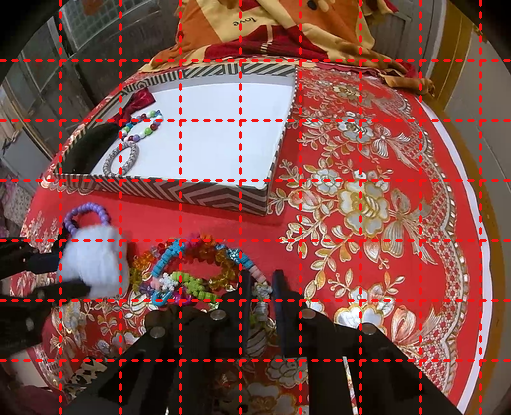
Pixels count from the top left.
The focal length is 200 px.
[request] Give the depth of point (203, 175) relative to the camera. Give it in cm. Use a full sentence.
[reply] Point (203, 175) lies at roughly 16.8 centimeters from the camera.
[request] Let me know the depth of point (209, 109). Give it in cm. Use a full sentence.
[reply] The distance between the lens and point (209, 109) is 21.6 centimeters.
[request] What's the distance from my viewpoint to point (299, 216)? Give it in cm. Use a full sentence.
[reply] From where the picture was taken, point (299, 216) is about 14.7 centimeters away.
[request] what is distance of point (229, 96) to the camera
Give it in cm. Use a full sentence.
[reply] From the look of it, point (229, 96) is 22.7 centimeters from the camera.
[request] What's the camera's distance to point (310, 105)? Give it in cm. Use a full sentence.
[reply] Relative to the camera, point (310, 105) sits at a depth of 21.3 centimeters.
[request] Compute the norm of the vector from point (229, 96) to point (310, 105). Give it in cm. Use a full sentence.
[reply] The Euclidean distance from point (229, 96) to point (310, 105) measures 11.1 centimeters.
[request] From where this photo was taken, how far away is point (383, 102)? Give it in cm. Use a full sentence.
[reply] The distance from the camera to point (383, 102) is 22.2 centimeters.
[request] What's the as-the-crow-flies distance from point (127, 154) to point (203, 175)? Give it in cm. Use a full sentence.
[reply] The estimated distance from point (203, 175) to point (127, 154) is 12.4 centimeters.
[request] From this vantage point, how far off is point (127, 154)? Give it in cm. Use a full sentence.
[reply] Measured from the camera, point (127, 154) is 19.5 centimeters away.
